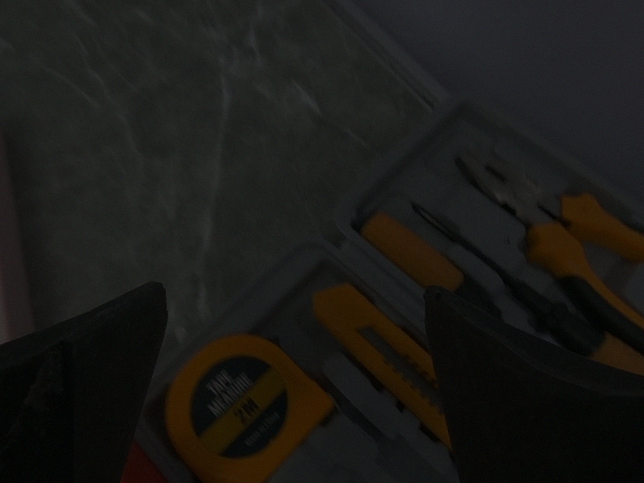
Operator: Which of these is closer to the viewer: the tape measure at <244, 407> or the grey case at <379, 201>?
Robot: tape measure
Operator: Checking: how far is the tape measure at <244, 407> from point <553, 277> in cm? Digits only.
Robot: 16
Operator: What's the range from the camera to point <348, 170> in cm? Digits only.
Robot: 26
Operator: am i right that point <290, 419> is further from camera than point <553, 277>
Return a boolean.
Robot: False
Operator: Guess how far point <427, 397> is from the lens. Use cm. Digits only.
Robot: 19
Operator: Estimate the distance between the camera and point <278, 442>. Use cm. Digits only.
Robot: 18
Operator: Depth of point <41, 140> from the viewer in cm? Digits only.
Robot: 26
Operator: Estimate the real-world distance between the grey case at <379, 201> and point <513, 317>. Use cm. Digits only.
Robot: 9
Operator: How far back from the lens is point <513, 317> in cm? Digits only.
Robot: 21
